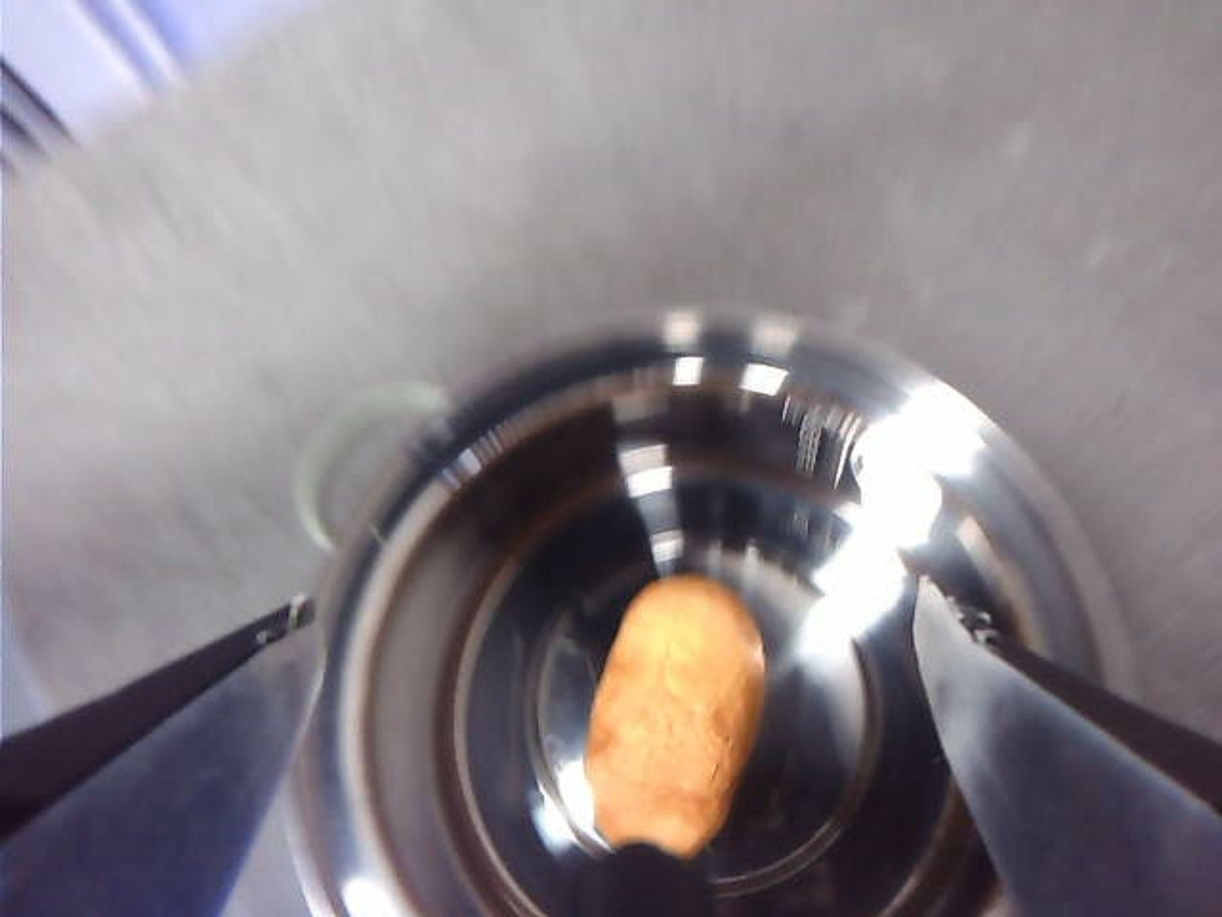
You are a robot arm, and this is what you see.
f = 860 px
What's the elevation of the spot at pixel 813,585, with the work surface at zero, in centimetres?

2.4 centimetres

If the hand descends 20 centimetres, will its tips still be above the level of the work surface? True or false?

true

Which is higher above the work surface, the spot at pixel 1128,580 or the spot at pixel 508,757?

the spot at pixel 508,757

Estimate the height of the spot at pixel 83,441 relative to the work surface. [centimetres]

0.0 centimetres

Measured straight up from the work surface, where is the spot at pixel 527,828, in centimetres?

3.9 centimetres

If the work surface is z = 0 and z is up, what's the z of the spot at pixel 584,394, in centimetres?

12.6 centimetres

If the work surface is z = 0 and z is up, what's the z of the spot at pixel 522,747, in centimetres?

3.3 centimetres

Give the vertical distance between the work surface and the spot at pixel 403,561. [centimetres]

12.0 centimetres

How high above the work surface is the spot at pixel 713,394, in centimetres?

11.8 centimetres

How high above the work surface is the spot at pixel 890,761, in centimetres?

4.3 centimetres

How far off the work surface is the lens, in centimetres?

38.7 centimetres

